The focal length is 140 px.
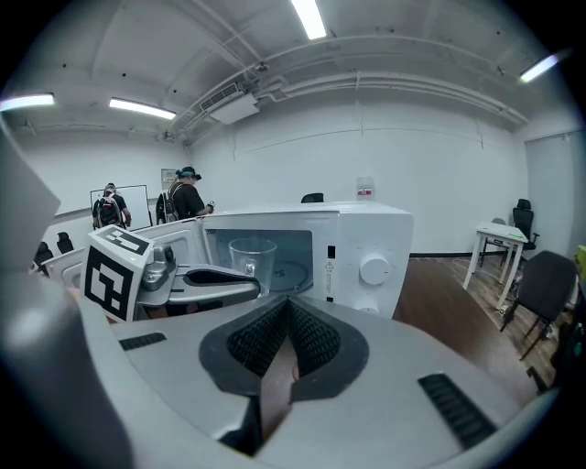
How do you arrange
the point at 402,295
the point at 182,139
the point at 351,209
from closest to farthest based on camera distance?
the point at 351,209 → the point at 402,295 → the point at 182,139

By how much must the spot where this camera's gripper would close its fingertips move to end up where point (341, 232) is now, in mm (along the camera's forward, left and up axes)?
(67, -71, 50)

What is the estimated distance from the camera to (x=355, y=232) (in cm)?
16.5

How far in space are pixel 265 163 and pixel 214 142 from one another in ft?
5.646

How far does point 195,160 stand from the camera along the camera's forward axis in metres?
3.226

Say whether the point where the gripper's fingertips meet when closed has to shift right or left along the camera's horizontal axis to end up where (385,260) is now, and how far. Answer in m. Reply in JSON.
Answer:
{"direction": "right", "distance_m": 0.120}

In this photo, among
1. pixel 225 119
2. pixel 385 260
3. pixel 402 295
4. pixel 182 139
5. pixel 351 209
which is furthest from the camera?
pixel 182 139

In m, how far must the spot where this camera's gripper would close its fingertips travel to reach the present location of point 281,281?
0.272

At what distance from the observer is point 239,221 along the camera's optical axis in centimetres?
26.8

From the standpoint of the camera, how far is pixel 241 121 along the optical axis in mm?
2482

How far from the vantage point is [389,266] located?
0.145 m

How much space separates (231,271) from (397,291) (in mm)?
234

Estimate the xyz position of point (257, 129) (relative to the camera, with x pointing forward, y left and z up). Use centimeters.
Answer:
(240.6, 67.9, 202.9)

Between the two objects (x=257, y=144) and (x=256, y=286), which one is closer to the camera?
(x=256, y=286)

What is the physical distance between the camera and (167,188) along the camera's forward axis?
109.69 inches

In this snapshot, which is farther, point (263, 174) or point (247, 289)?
point (263, 174)

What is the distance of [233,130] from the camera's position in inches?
102.22

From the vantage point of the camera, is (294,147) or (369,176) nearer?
(369,176)

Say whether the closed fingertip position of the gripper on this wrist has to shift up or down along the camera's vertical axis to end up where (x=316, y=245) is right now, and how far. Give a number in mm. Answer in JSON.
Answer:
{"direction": "up", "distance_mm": 26}

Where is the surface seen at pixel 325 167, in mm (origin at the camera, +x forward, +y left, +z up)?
(2126, -562, 1029)

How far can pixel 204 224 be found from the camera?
1.044 feet

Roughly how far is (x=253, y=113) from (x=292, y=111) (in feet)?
2.476

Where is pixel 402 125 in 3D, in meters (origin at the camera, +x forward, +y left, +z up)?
(1.503, -1.747, 1.647)

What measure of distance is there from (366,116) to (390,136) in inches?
19.69

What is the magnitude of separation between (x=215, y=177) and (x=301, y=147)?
221.7 centimetres

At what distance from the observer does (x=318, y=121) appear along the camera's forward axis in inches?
78.25

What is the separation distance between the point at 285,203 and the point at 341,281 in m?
2.415
